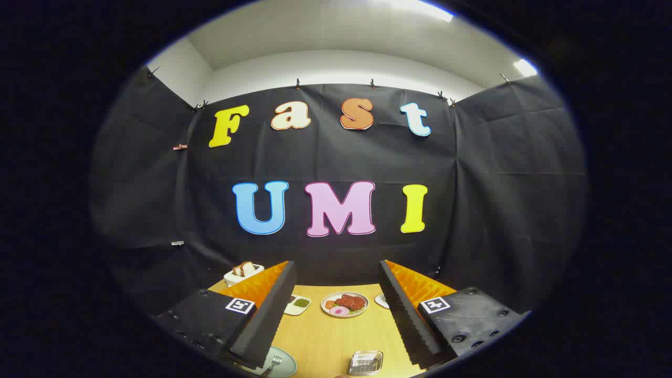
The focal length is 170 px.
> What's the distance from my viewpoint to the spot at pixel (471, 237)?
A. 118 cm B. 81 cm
B.
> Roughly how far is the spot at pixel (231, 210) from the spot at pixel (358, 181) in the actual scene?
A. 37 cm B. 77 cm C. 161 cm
B.
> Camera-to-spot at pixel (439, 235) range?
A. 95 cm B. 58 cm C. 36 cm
A.
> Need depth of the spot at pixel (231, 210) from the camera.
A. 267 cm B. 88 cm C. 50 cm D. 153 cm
B.
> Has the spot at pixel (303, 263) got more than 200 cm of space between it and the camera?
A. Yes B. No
B.
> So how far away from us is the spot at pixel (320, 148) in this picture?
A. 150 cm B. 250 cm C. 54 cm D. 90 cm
D.
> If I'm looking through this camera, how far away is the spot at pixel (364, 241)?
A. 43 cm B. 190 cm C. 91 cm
C.
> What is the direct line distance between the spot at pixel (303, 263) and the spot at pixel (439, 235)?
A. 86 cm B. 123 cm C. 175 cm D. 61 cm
A.
